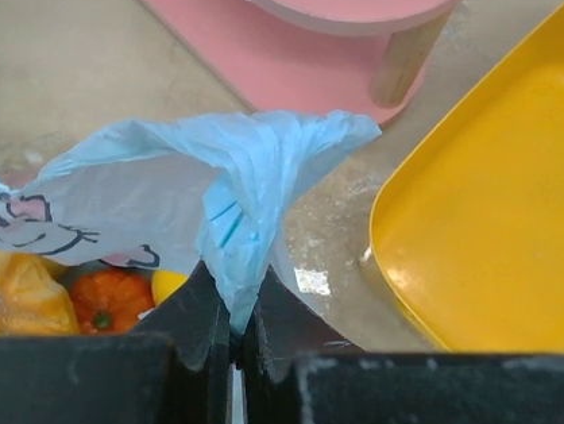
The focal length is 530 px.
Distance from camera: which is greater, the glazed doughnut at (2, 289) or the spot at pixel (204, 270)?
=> glazed doughnut at (2, 289)
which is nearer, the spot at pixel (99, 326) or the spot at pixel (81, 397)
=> spot at pixel (81, 397)
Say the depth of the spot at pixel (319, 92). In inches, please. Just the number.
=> 18.1
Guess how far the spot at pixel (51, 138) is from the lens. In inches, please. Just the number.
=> 18.6
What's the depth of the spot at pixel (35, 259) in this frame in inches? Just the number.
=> 14.5
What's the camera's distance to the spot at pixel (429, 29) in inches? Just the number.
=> 13.4
